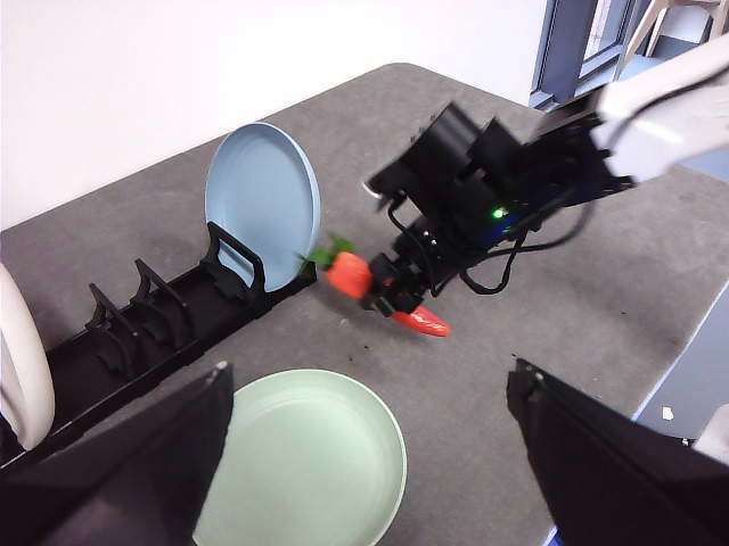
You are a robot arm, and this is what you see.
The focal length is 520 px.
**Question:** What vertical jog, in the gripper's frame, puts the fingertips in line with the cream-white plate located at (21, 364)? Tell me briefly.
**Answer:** You'd move 0.131 meters down.

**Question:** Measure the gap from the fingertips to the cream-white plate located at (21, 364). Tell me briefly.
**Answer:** Around 0.377 meters to the cream-white plate located at (21, 364).

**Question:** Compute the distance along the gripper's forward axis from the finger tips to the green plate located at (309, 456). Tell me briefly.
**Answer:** Something like 0.285 meters.

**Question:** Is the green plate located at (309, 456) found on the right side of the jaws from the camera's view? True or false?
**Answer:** false

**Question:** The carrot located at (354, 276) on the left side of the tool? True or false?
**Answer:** true

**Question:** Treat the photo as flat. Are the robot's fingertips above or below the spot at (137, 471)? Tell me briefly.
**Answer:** In the photo, the robot's fingertips are above the spot at (137, 471).

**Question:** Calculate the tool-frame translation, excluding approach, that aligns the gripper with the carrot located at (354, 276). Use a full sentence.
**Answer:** It's 0.019 meters left and 0.118 meters down in the gripper's frame.

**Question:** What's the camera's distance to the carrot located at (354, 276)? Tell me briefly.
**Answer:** The camera is 0.533 meters from the carrot located at (354, 276).

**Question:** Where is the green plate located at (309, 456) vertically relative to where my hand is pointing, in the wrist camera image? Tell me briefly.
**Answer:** Move 0.264 meters down.

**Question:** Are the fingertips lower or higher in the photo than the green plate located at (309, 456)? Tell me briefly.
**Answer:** In the photo, the fingertips appear higher than the green plate located at (309, 456).

